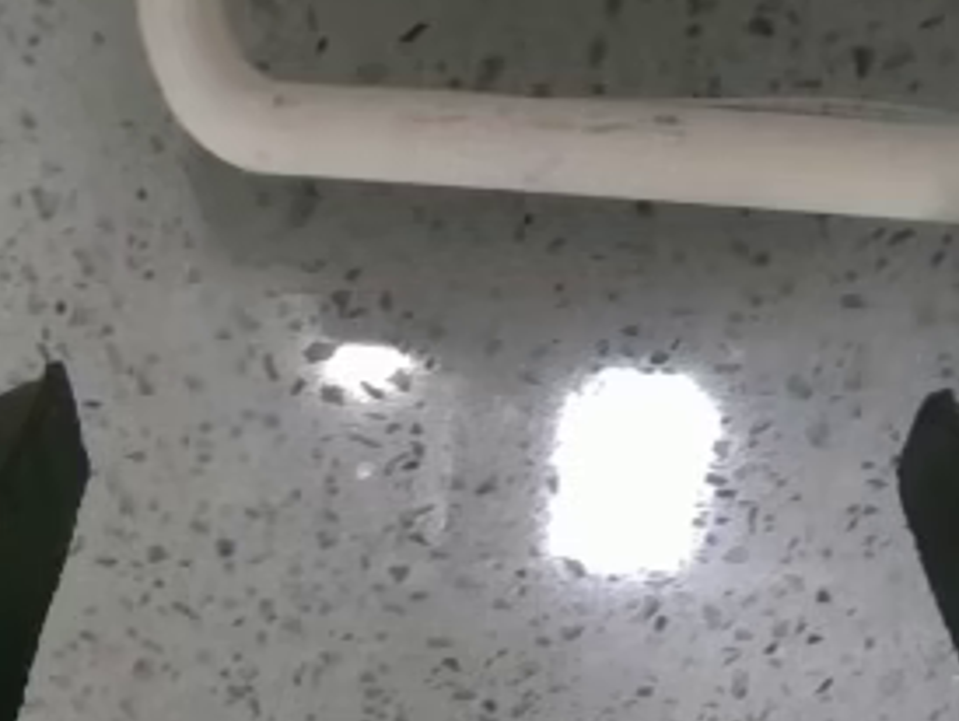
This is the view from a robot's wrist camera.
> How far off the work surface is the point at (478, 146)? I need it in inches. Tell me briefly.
Relative to the work surface, the height of the point at (478, 146) is 1.3 inches.
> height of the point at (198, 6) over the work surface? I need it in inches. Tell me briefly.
Relative to the work surface, the height of the point at (198, 6) is 1.3 inches.
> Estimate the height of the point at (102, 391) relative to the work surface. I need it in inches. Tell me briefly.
Relative to the work surface, the height of the point at (102, 391) is 0.0 inches.
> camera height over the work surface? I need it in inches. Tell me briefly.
The camera is 6.6 inches above the work surface.
